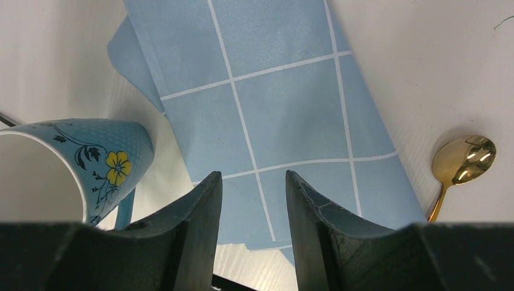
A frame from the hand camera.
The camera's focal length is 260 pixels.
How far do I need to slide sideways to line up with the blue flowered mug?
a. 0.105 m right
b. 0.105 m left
b

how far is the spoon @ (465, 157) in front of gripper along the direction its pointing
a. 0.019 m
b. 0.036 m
b

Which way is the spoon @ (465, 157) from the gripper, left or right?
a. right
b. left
a

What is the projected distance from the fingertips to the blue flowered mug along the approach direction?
0.010 m

